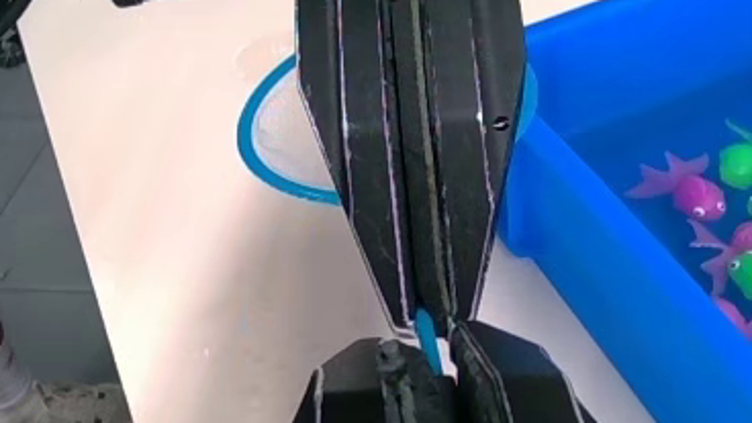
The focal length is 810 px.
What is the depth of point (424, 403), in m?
0.074
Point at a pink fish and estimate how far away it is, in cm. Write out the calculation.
Location: (695, 195)
Edges: (640, 168), (722, 194)
Size in the image = √((722 − 640)² + (194 − 168)²) = 86 px
Physical size ≈ 3.3 cm
Depth = focal length × physical size ÷ size in the image = 810 × 3.3 ÷ 86 = 31.1 cm
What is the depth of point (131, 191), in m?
0.433
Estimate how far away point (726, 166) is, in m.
0.322
